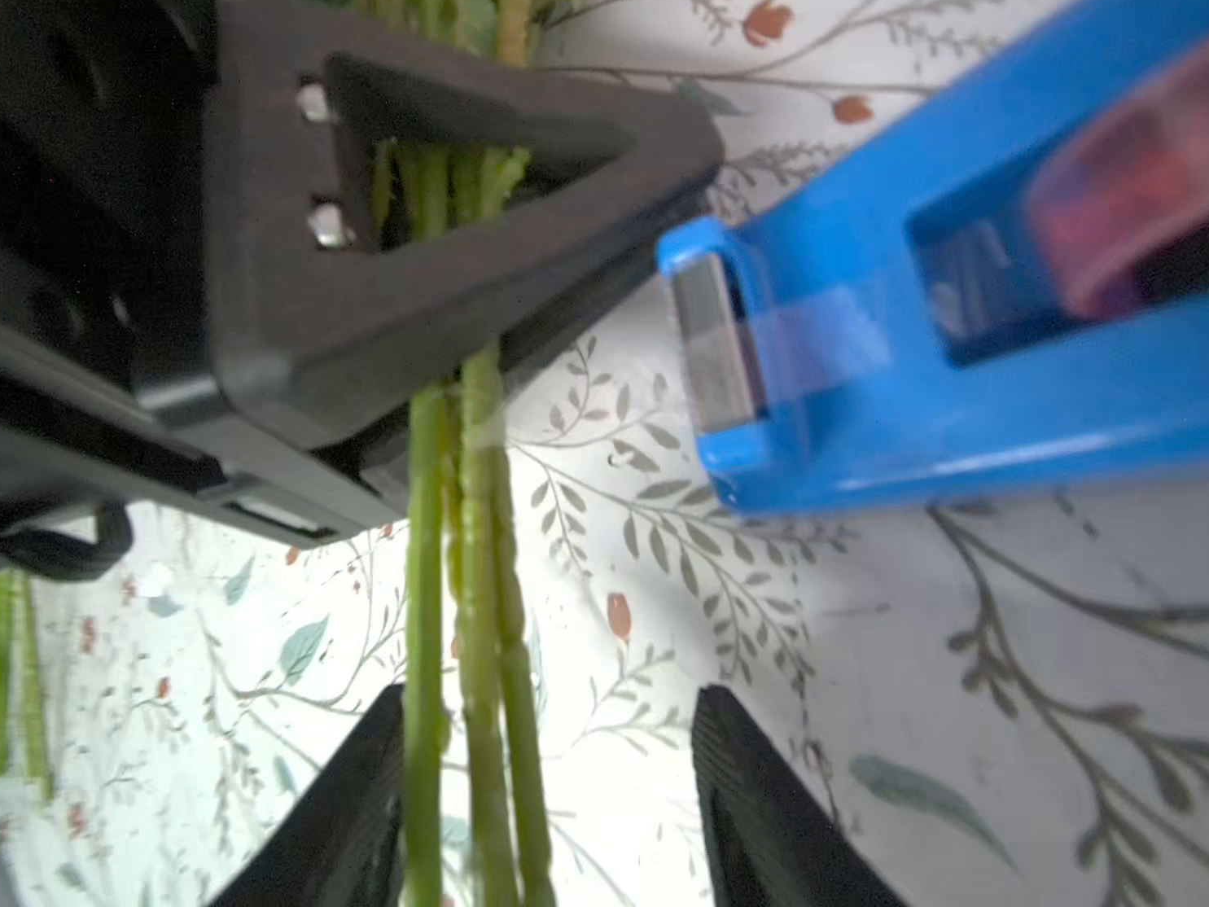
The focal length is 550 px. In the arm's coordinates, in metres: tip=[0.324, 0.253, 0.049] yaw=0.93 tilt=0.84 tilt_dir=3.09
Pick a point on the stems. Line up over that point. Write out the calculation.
Stems: pixel (481, 575)
Going straight down, the gripper lands at: (558, 720)
Offset right in the image: about -0.002 m
Offset up in the image: about 0.024 m
Image right, in the arm's axes = (cos(yaw), sin(yaw)) = (cos(0.93), sin(0.93)) = (0.598, 0.802)
Image up, in the arm's axes = (-sin(yaw), cos(yaw)) = (-0.802, 0.598)
Move = offset right * image right + offset up * image up = -0.002 * (0.598, 0.802) + 0.024 * (-0.802, 0.598) = (-0.020, 0.013) m
Target = tip + move = (0.324, 0.253) + (-0.020, 0.013) = (0.304, 0.266) m
Distance to move = sqrt((-0.020)^2 + 0.013^2) = 0.024 m
Lined up before the move (within 0.02 m)? 0.024 >= 0.02, so no
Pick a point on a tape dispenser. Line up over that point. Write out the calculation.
Tape dispenser: pixel (965, 422)
Going straight down, the gripper lands at: (558, 720)
Offset right in the image: about 0.063 m
Offset up in the image: about 0.044 m
Image right, in the arm's axes = (cos(yaw), sin(yaw)) = (cos(0.93), sin(0.93)) = (0.598, 0.802)
Image up, in the arm's axes = (-sin(yaw), cos(yaw)) = (-0.802, 0.598)
Move = offset right * image right + offset up * image up = 0.063 * (0.598, 0.802) + 0.044 * (-0.802, 0.598) = (0.002, 0.077) m
Target = tip + move = (0.324, 0.253) + (0.002, 0.077) = (0.326, 0.330) m
Distance to move = sqrt(0.002^2 + 0.077^2) = 0.077 m
Lined up before the move (within 0.02 m)? 0.077 >= 0.02, so no
